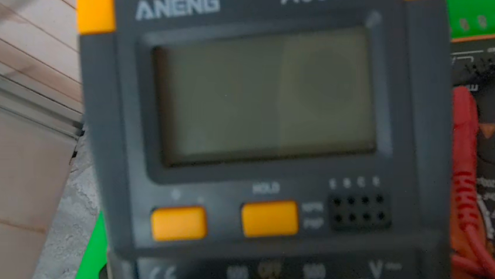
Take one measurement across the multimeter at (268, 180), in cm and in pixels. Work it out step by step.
True size ≈ 5.8 cm
Edges: (101, 194), (448, 166)
Size in pixels = √((448 - 101)² + (194 - 166)²) = 348 px
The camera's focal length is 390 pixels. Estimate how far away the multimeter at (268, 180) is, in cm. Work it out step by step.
Depth = focal length × true size / size in pixels = 390 × 5.8 / 348 = 6.5 cm
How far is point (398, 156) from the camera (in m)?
0.064
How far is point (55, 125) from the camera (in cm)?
54.0
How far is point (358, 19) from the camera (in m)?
0.063
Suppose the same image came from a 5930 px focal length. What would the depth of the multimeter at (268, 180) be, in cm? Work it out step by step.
Depth = focal length × true size / size in pixels = 5930 × 5.8 / 348 = 98.8 cm
